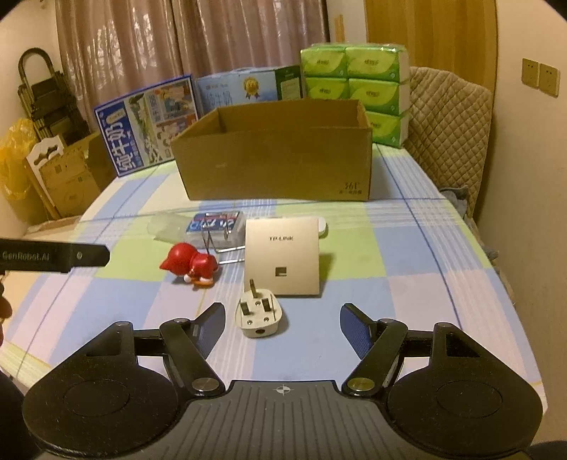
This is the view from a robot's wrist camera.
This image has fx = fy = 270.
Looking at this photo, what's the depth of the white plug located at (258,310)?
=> 10.3 inches.
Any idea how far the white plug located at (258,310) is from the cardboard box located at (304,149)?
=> 9.6 inches.
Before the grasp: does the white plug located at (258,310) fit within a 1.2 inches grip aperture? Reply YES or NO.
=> NO.
